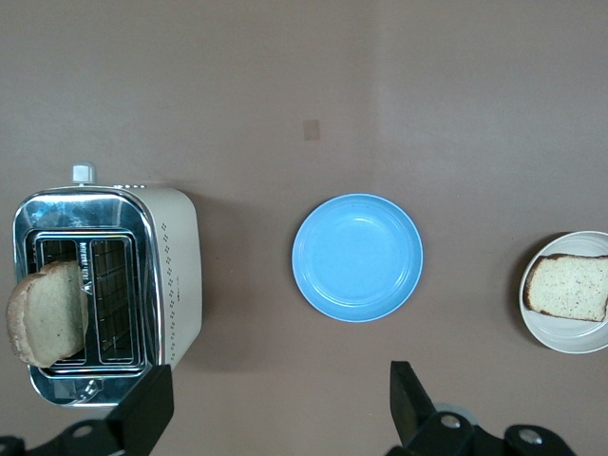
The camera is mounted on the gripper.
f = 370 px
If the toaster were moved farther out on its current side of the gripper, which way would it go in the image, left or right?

left

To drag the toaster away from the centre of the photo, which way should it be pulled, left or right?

left

